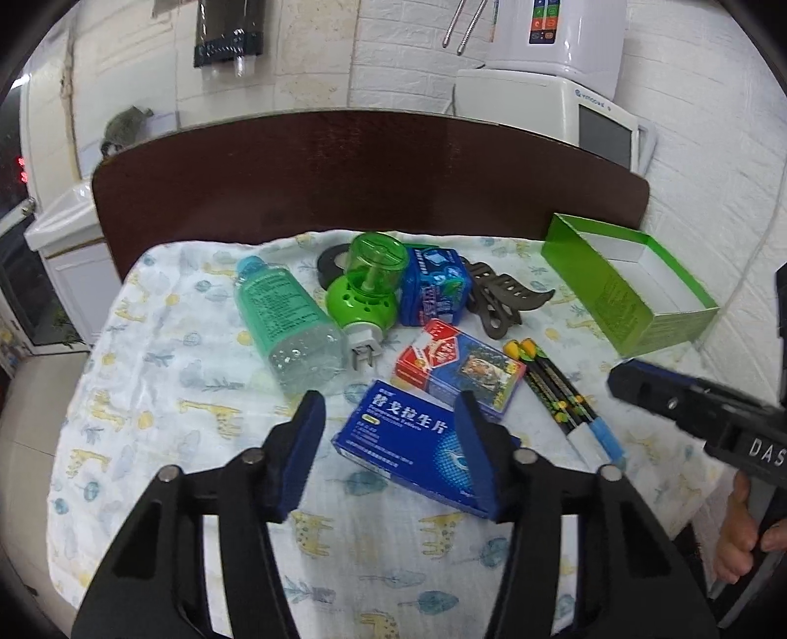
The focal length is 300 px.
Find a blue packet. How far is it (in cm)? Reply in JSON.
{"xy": [436, 280], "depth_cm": 23.3}
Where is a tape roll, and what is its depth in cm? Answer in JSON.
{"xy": [332, 262], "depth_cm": 30.0}
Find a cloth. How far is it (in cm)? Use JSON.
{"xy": [176, 385], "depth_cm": 19.3}
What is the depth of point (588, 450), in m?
0.174
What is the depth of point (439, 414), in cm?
18.4
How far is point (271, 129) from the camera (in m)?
0.234
